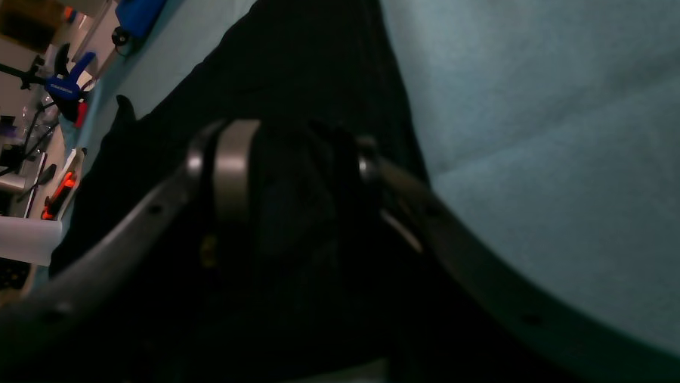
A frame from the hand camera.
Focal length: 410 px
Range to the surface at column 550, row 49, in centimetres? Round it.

approximately 18 cm

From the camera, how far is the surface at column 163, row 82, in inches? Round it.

approximately 19 in

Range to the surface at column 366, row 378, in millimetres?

approximately 202 mm

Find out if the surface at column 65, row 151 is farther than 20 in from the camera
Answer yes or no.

yes

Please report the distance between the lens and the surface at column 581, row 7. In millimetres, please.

approximately 180 mm

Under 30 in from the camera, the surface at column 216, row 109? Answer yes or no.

yes

